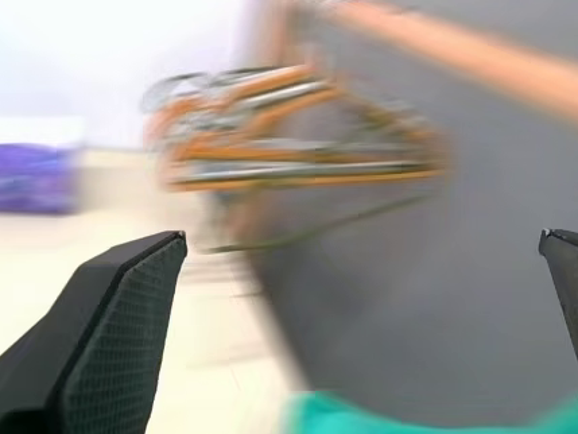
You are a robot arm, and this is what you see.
The distance between the lens and pixel <116, 326> is 0.073 m.
Along the camera's viewing axis, pixel <120, 427> is 0.075 m out.
Pixel <139, 388> sits 0.082 m from the camera.
Pixel <263, 80> appears at a camera distance of 0.525 m.
Between pixel <116, 326> and pixel <139, 388>, the distance is 0.014 m.
From the viewpoint of this photo, pixel <39, 338> is 0.068 m away.
A string stretched from pixel <148, 252> to pixel <117, 297> would measure 0.016 m.
